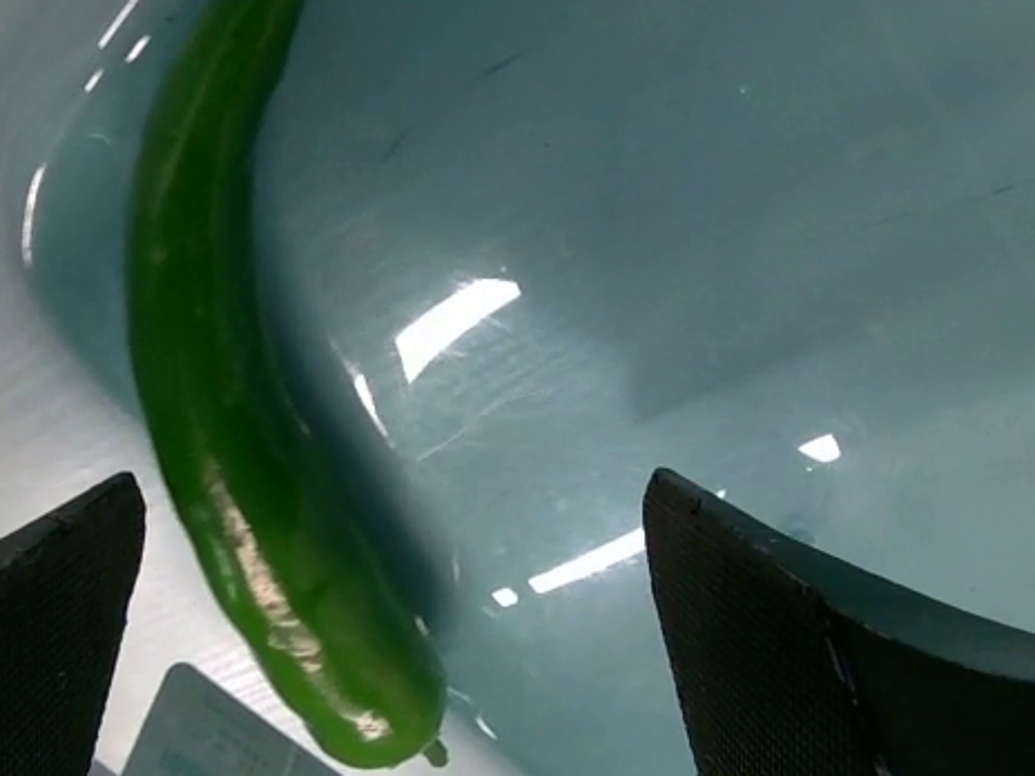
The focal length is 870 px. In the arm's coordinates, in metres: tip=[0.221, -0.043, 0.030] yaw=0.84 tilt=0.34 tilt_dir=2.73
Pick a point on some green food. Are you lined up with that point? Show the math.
Green food: at (295, 574)
Going straight down, the gripper lands at: (394, 409)
Offset right in the picture: about -0.014 m
Offset up in the picture: about -0.018 m
Picture right, in the arm's axes = (cos(yaw), sin(yaw)) = (cos(0.84), sin(0.84)) = (0.667, 0.745)
Picture up, in the arm's axes = (-sin(yaw), cos(yaw)) = (-0.745, 0.667)
Move = offset right * picture right + offset up * picture up = -0.014 * (0.667, 0.745) + (-0.018) * (-0.745, 0.667) = (0.004, -0.022) m
New position = tip + move = (0.221, -0.043) + (0.004, -0.022) = (0.225, -0.065) m
Length of the move = sqrt(0.004^2 + (-0.022)^2) = 0.022 m
Lined up (within 0.02 m)? 0.022 >= 0.02, so no
